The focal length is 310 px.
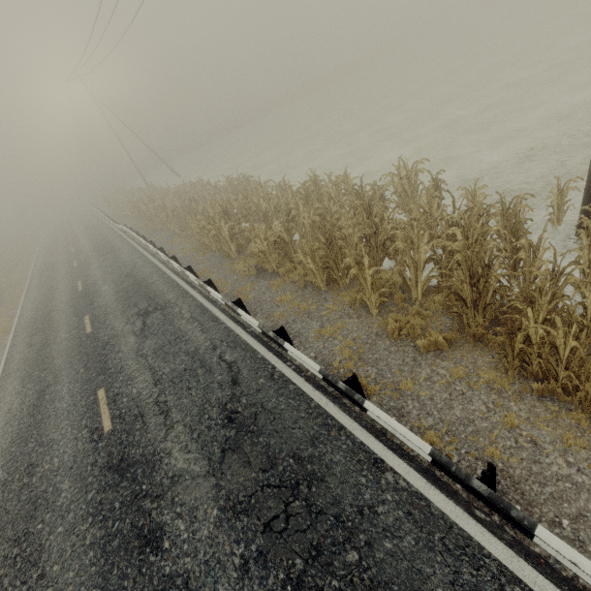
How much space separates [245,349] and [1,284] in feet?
90.6

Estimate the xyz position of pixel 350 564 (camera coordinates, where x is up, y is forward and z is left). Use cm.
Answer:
(-315, 363, -64)

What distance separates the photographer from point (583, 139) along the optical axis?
34.3 feet

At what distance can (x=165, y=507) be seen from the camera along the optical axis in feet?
16.3

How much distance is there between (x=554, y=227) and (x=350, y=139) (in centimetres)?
1814

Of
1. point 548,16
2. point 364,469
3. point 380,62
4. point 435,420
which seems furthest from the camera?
point 380,62

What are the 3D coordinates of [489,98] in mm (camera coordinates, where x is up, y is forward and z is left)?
(11257, 17923, -11077)

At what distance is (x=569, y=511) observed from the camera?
3.50 m

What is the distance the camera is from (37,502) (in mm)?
6037

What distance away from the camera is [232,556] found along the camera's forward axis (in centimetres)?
409

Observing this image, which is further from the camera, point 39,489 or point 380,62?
point 380,62

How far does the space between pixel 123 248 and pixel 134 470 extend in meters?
16.9

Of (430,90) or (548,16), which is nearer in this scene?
(430,90)

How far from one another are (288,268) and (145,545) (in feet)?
23.3

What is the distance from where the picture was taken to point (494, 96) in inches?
703

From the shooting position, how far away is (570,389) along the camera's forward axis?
14.0 ft

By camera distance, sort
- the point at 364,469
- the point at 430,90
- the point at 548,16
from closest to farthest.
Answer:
the point at 364,469 < the point at 430,90 < the point at 548,16

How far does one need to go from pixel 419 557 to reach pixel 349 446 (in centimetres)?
152

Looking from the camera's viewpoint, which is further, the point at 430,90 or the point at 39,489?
the point at 430,90
